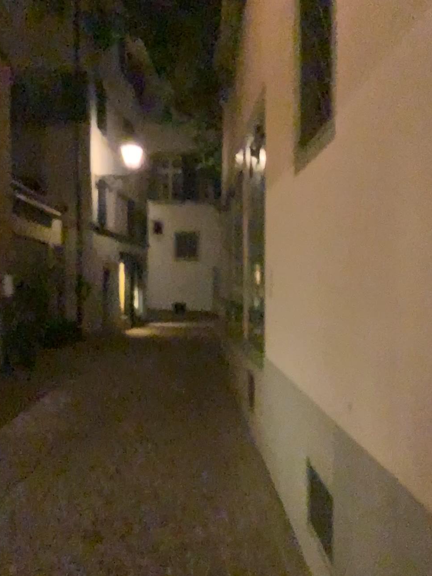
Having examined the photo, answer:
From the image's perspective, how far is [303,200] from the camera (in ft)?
13.2

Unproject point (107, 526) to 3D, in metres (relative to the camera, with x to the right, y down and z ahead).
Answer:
(-0.67, 1.46, 4.35)

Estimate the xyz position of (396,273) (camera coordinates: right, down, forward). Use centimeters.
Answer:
(54, -4, 214)

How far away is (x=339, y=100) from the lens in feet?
9.50

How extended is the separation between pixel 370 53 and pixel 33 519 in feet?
11.5

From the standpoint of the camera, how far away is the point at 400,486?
2053 mm

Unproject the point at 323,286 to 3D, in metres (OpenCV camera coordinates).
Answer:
(0.49, -0.01, 3.23)

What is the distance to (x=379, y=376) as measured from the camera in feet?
7.55

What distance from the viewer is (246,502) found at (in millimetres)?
4738

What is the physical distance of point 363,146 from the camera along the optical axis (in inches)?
100

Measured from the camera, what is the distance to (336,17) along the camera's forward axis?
9.47ft

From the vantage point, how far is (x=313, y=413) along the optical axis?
3452 mm

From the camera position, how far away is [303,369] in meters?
3.76
